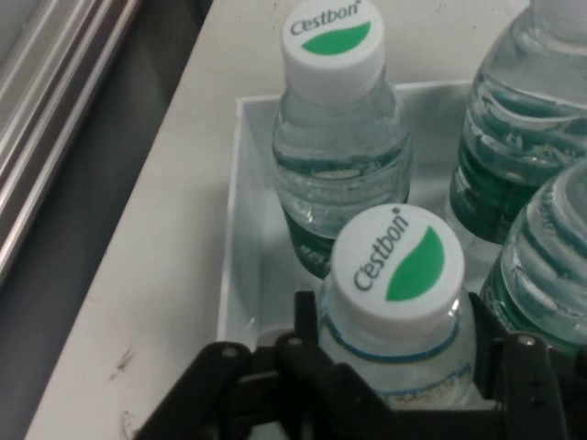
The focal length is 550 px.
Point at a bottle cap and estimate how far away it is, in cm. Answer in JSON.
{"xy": [331, 37], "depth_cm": 16.9}
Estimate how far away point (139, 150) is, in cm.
79.5
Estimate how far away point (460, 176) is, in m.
0.276
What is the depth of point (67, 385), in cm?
33.3
